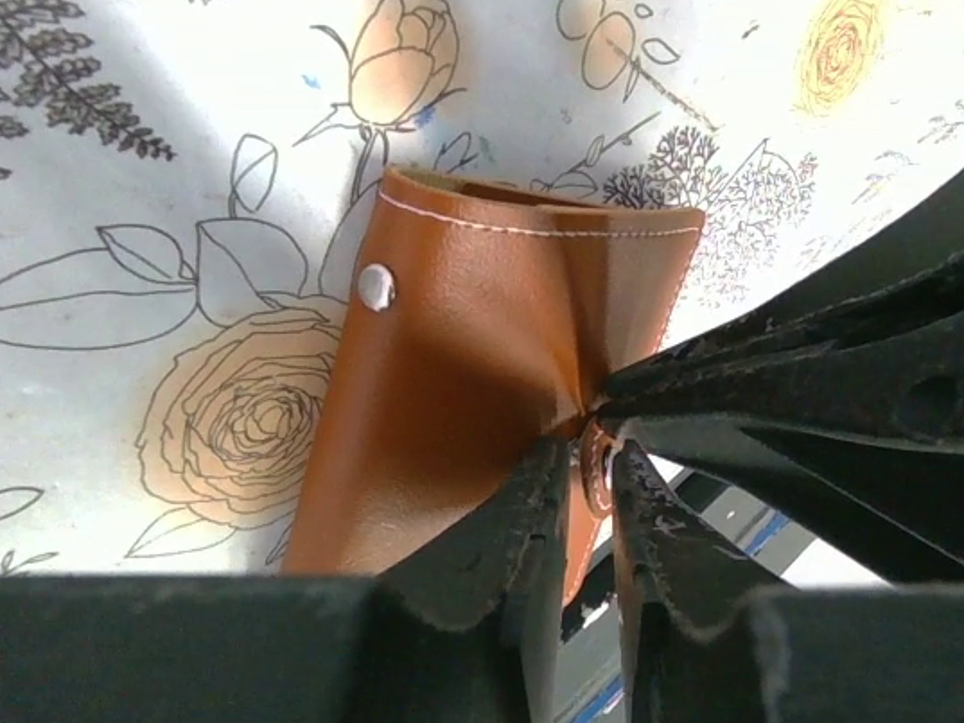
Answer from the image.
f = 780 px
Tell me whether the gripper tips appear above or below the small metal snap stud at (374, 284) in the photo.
Below.

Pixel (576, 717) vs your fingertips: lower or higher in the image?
Lower.

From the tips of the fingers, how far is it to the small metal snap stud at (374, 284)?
0.06 m.

